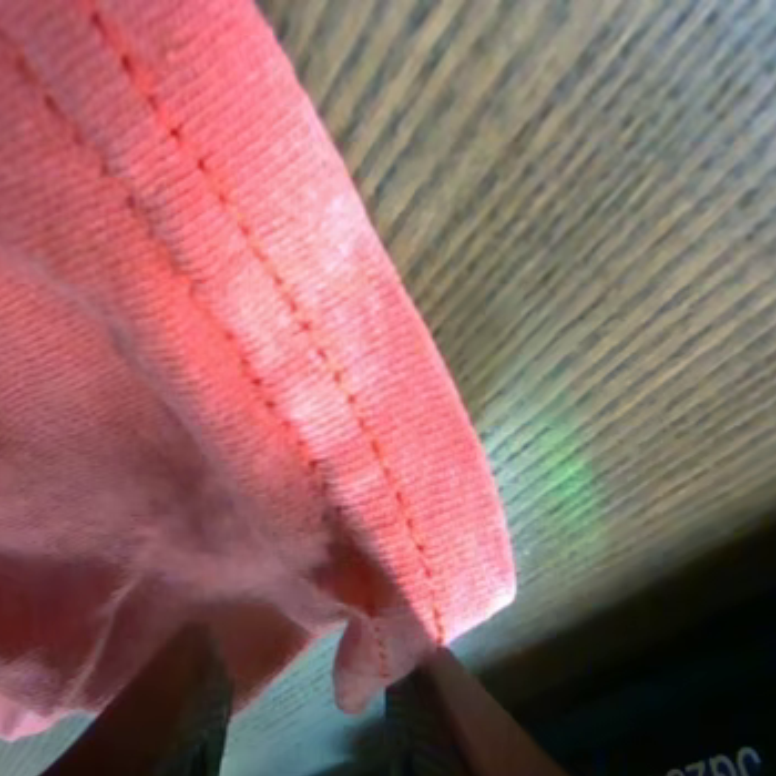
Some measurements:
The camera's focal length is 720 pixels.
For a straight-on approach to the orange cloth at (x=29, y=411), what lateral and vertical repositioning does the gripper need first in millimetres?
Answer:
The lateral and vertical move bringing the gripper in line with the orange cloth is 28 mm left and 39 mm up.
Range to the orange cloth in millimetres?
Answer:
Relative to the camera, the orange cloth sits at a depth of 74 mm.
